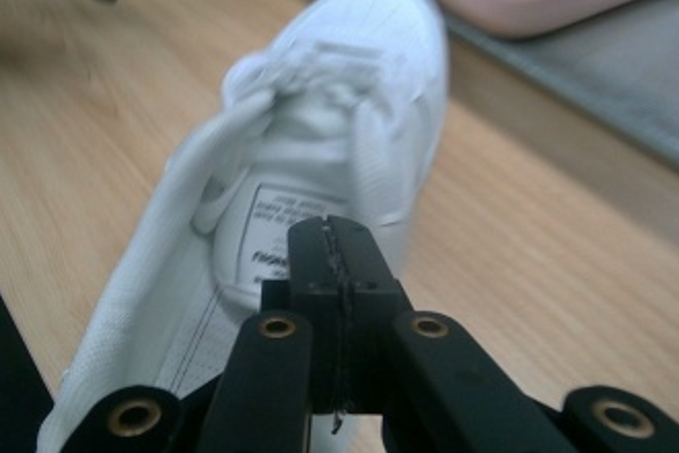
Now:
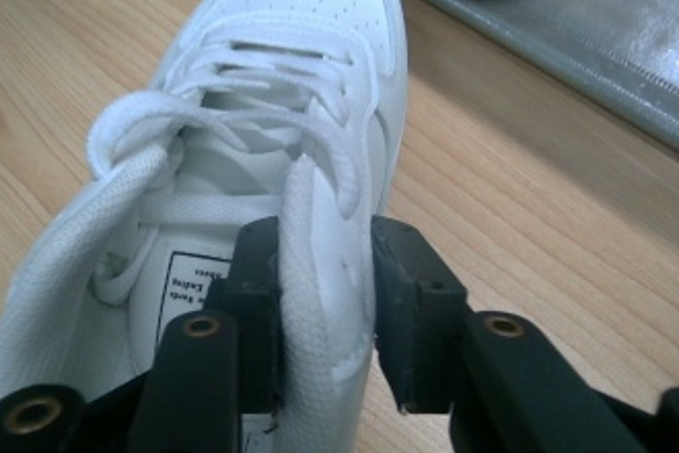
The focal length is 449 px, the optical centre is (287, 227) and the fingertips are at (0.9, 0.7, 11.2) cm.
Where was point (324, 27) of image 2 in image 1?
[383, 40]
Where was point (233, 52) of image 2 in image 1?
[316, 50]
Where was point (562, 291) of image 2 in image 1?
[573, 274]
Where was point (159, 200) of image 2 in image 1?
[252, 147]
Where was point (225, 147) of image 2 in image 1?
[307, 106]
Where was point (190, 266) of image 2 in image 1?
[272, 194]
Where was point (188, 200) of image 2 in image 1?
[275, 146]
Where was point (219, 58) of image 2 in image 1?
[307, 51]
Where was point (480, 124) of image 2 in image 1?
[508, 139]
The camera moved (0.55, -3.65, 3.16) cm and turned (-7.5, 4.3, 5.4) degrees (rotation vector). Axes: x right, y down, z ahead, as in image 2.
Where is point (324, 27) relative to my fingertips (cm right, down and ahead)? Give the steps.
Same point in image 1: (383, 40)
Lens distortion: small
Corrected for the turn = (383, 40) rotated by (7.5, -4.3, -5.4) degrees = (332, -38)
Parallax in y = -38 - 27 = -65 px
Pixels from centre = -38 - 227 = -265 px
Depth = (focal length * move down - pixels from centre * move ahead) / parallax = (449 * (-3.65) - (-265) * 3.16) / (-65) = (-1638.85 - (-837.4)) / (-65) = -801.45 / (-65) = 12.3 cm
Right of the camera = (x - centre x) * depth / focal length = (324 - 287) * 12.3 / 449 = 1.0 cm
Down from the camera = (y - centre y) * depth / focal length = (27 - 227) * 12.3 / 449 = -5.5 cm
Offset = (right, down, depth) - fingertips = (1.0, -5.5, 12.3) - (0.9, 0.7, 11.2) = (0.1, -6.2, 1.1) cm
Between the fingers? no
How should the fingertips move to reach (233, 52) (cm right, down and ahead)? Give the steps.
Same point in image 1: (316, 50)
Lens distortion: small
Corrected for the turn = (316, 50) rotated by (7.5, -4.3, -5.4) degrees = (262, -22)
Parallax in y = -22 - 52 = -74 px
Pixels from centre = -22 - 227 = -249 px
Depth = (focal length * move down - pixels from centre * move ahead) / parallax = (449 * (-3.65) - (-249) * 3.16) / (-74) = (-1638.85 - (-786.84)) / (-74) = -852.01 / (-74) = 11.5 cm
Right of the camera = (x - centre x) * depth / focal length = (233 - 287) * 11.5 / 449 = -1.4 cm
Down from the camera = (y - centre y) * depth / focal length = (52 - 227) * 11.5 / 449 = -4.5 cm
Offset = (right, down, depth) - fingertips = (-1.4, -4.5, 11.5) - (0.9, 0.7, 11.2) = (-2.3, -5.2, 0.3) cm
Between the fingers? no
